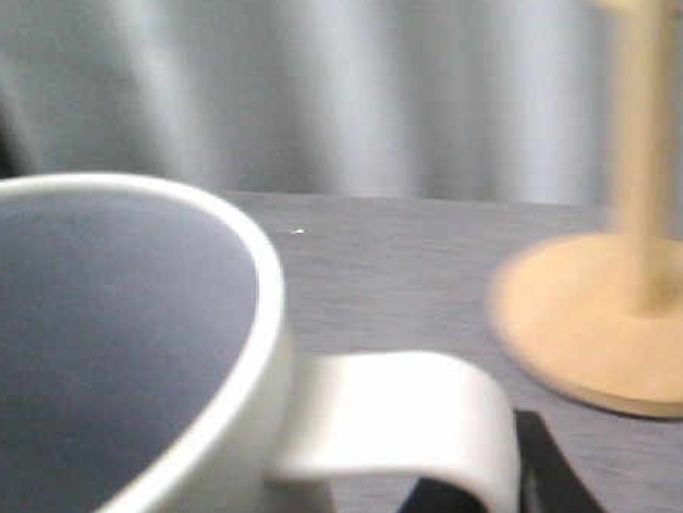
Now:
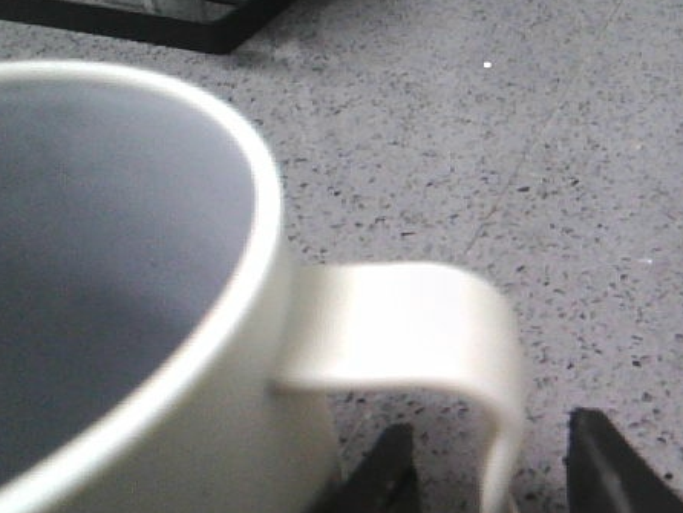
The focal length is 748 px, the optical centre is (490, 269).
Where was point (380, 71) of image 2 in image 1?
hidden
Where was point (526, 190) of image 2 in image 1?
hidden
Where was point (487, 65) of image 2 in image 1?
hidden
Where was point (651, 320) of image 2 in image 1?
out of view
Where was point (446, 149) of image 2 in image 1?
hidden
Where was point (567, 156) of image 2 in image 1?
hidden
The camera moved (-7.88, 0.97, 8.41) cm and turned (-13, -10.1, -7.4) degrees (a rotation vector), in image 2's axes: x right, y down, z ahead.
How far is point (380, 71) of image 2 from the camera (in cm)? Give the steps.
Same point in image 1: hidden, so can't triangulate
Estimated depth ≈ 29.9 cm
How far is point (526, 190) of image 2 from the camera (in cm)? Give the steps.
Same point in image 1: hidden, so can't triangulate
Estimated depth ≈ 23.5 cm
